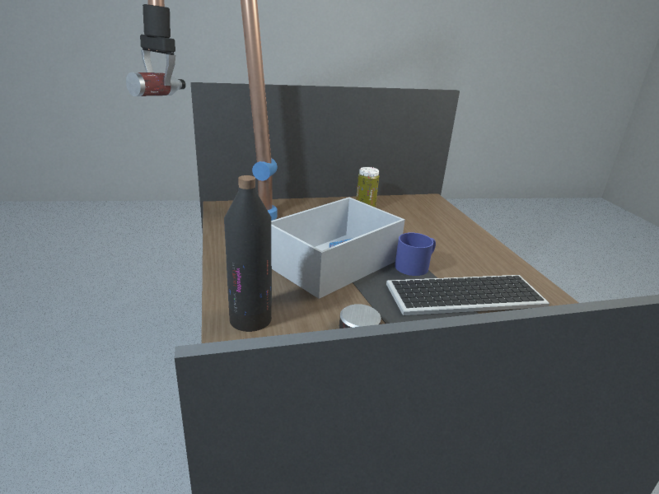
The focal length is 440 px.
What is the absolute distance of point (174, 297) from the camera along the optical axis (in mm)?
2484

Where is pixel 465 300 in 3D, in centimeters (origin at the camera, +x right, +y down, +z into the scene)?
(31.2, 12.4, 101.6)

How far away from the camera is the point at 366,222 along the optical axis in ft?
4.111

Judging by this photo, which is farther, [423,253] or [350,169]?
[350,169]

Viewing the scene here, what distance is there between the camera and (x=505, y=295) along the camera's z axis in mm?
1045

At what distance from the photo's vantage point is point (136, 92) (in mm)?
1247

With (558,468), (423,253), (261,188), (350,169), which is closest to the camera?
(558,468)

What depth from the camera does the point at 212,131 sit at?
1414mm

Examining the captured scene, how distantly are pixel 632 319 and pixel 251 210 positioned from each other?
0.626 meters

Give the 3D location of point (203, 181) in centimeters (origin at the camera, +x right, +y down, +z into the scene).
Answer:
(-41.9, -21.8, 148.0)

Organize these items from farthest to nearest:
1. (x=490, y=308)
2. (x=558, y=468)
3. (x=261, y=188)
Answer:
(x=261, y=188) → (x=490, y=308) → (x=558, y=468)

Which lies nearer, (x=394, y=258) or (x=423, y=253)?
(x=423, y=253)

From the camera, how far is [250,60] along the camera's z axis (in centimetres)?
119.5

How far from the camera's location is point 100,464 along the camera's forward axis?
5.093ft

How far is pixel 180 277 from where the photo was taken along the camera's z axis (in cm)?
268.1

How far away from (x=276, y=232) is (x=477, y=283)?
0.507 meters

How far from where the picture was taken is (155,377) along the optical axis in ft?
6.352

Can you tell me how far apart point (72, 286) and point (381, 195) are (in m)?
1.912

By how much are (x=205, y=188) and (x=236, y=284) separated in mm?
732

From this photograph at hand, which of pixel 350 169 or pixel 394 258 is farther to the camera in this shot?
pixel 350 169

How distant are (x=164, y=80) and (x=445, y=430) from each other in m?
1.174

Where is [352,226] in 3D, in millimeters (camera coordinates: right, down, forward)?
(66, -61, 1298)

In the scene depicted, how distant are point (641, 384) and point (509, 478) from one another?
27.0 cm
